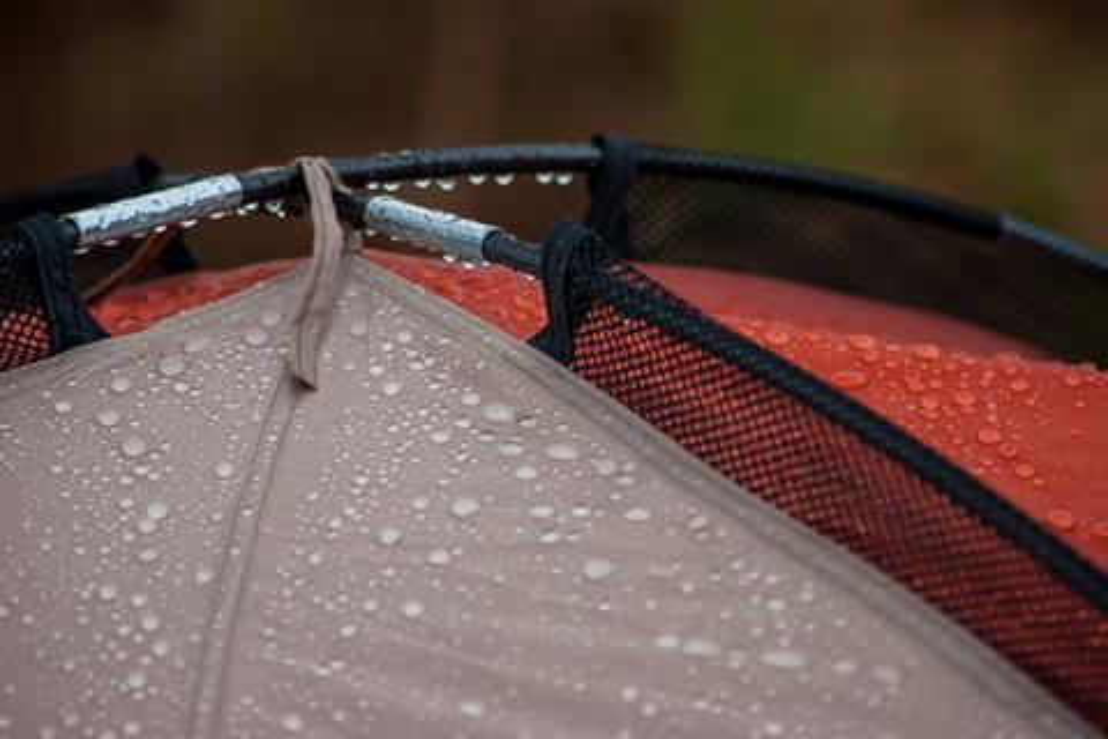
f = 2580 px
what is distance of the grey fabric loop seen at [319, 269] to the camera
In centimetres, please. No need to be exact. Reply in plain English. Measured from the camera, the grey fabric loop seen at [319, 269] is 94 centimetres away.
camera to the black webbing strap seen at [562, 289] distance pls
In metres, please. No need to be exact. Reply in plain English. The black webbing strap seen at [562, 289] is at a depth of 0.91 metres.
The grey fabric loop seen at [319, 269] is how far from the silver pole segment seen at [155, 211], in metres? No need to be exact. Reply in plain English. From the silver pole segment seen at [155, 211] to the grey fabric loop seen at [319, 269] it is 0.08 metres.
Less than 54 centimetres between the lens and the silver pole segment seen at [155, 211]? Nope
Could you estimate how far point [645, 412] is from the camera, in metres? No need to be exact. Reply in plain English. The range from the camera to point [645, 412] is 0.89 metres.
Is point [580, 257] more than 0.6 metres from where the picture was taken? Yep
